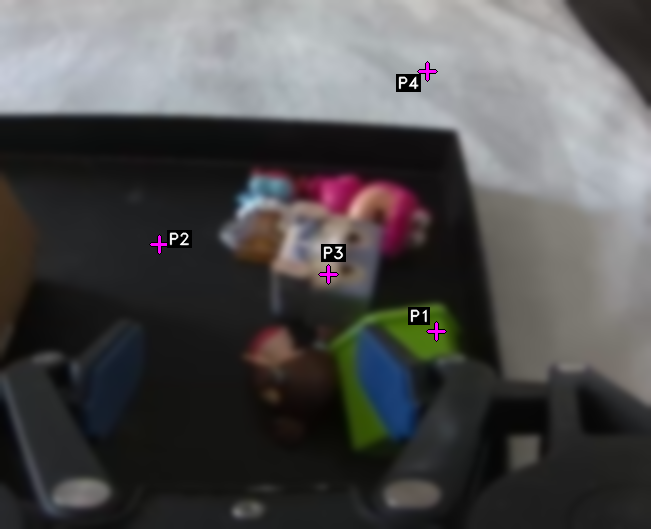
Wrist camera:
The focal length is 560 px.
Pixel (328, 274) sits 10 inches from the camera.
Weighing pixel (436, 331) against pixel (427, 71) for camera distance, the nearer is pixel (436, 331).
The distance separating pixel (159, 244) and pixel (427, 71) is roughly 10 inches.
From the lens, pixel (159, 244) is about 12 inches away.
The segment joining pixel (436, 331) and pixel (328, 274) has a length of 2 inches.
